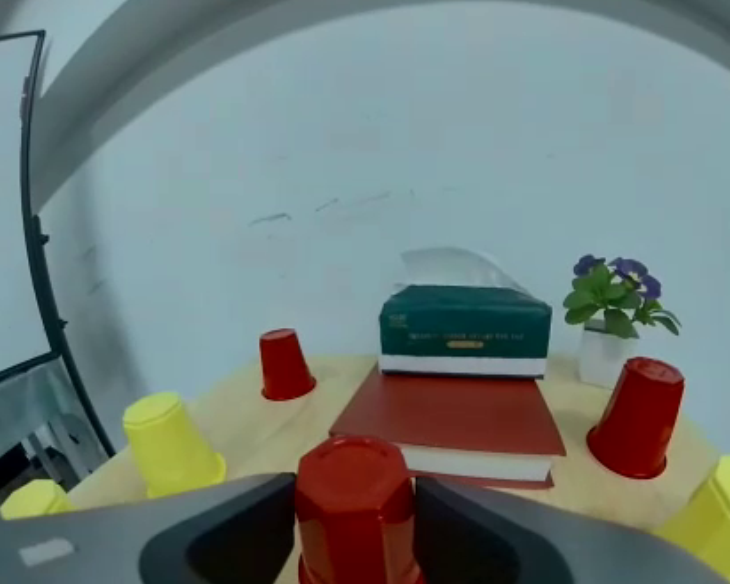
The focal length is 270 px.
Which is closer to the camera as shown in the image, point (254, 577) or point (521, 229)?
point (254, 577)

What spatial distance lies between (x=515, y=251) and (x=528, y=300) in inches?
7.47

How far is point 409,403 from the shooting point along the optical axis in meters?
0.212

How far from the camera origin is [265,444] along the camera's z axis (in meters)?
0.216

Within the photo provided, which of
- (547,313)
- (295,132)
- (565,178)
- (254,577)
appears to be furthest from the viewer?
(295,132)

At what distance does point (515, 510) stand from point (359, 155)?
0.450m

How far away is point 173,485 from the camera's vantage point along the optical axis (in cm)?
13.8

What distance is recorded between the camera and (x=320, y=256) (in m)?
0.442

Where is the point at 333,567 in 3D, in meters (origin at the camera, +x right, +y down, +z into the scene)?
(-0.010, 0.088, 0.058)

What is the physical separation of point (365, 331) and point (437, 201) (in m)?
0.233

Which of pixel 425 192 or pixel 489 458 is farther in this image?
pixel 425 192

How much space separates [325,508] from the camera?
62mm

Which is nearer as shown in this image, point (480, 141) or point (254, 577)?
point (254, 577)

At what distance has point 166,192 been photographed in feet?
1.585

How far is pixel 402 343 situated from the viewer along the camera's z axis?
248 mm

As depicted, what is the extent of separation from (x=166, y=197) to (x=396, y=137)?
18.37 inches

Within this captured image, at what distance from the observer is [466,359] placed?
233 mm

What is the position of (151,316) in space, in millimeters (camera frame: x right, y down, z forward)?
(-509, 40, 540)

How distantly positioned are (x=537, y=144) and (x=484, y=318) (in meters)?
0.319

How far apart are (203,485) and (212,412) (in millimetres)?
140

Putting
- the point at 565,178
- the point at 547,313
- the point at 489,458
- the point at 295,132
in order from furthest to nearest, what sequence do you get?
the point at 295,132, the point at 565,178, the point at 547,313, the point at 489,458

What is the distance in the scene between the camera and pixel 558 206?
36.0 cm

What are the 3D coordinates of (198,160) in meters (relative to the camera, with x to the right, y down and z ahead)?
(-0.315, -0.266, 0.459)
